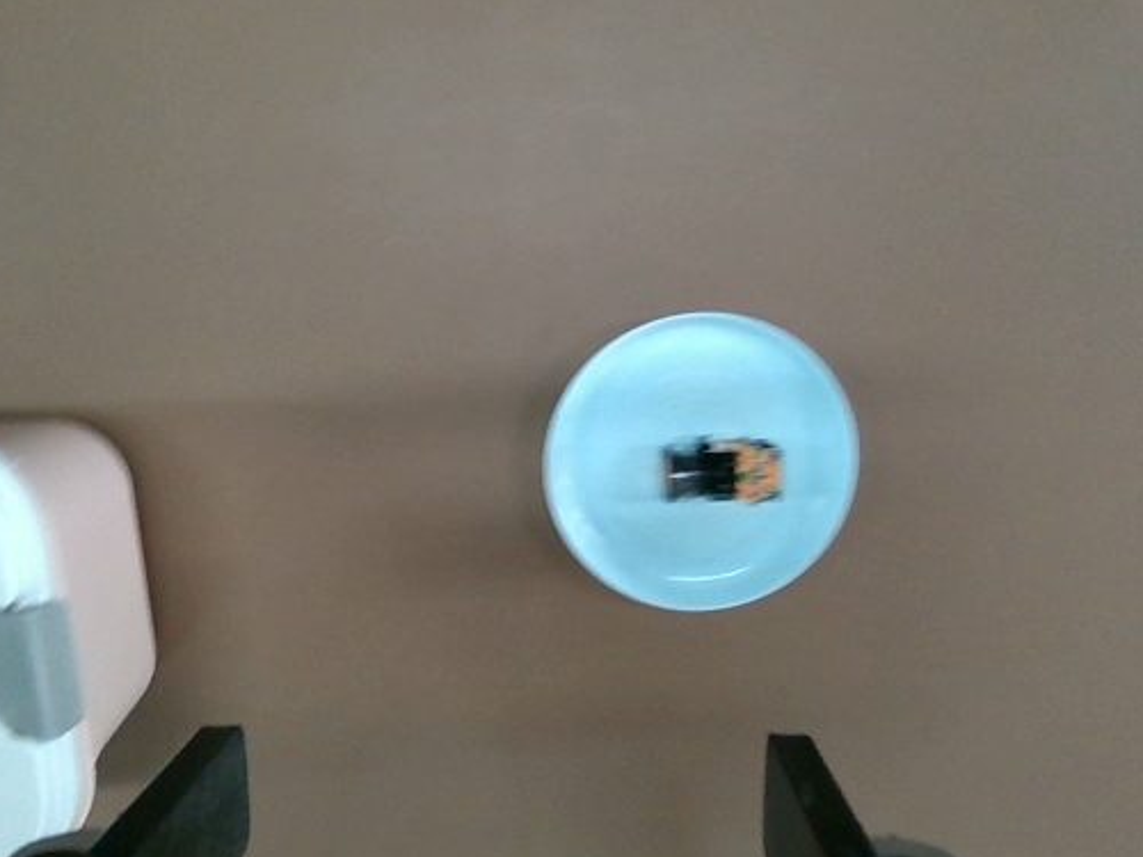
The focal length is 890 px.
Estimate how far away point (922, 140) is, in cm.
51.0
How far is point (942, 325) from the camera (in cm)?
53.2
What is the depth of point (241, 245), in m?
0.523
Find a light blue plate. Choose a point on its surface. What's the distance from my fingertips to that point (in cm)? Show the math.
Where the fingertips would meet: at (514, 755), depth ≈ 16.4 cm
Light blue plate: at (707, 373), depth ≈ 53.3 cm
Ahead = object depth - fingertip depth = 53.3 - 16.4 = 36.9 cm
Right of the fingertips ≈ 9.2 cm
Down from the fingertips ≈ -9.6 cm
Straight-line distance = sqrt(ahead^2 + right^2 + down^2) = sqrt(36.9^2 + 9.2^2 + (-9.6)^2) = 39.2 cm
